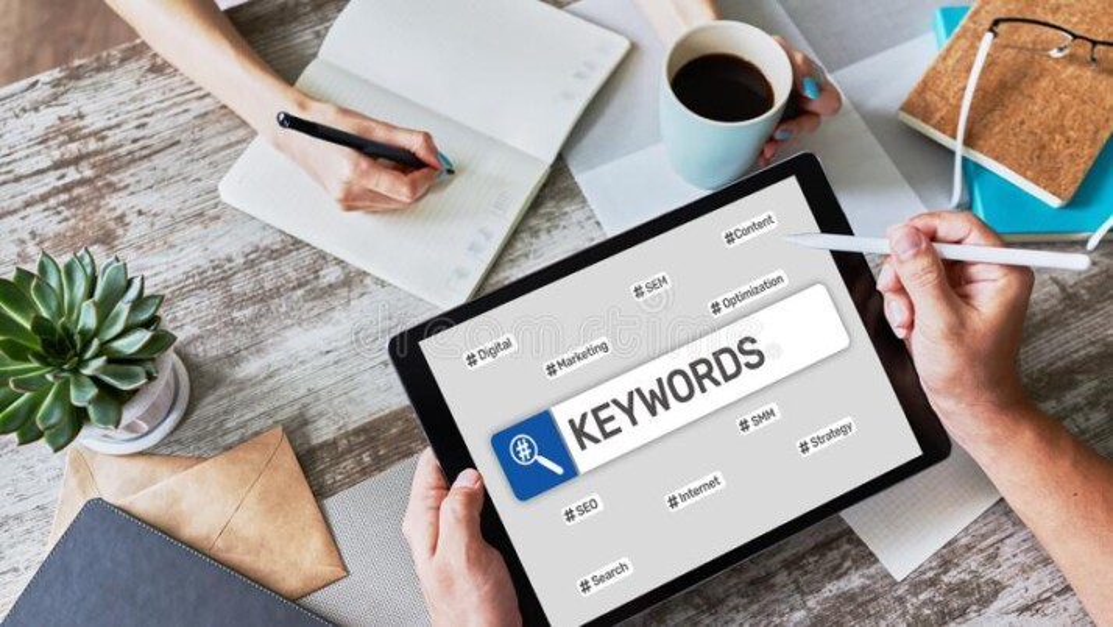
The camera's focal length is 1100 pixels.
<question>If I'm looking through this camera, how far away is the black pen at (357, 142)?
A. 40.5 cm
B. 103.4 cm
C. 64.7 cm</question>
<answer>C</answer>
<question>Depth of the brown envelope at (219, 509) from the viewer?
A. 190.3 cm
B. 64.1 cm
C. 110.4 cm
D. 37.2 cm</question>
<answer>B</answer>
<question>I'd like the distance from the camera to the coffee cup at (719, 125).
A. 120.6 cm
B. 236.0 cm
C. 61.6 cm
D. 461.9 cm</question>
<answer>C</answer>
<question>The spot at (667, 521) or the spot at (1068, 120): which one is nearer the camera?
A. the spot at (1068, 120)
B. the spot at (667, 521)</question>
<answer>B</answer>
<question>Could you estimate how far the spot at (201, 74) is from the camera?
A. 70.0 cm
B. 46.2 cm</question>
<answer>A</answer>
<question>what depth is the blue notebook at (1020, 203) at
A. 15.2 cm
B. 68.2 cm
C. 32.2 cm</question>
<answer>B</answer>
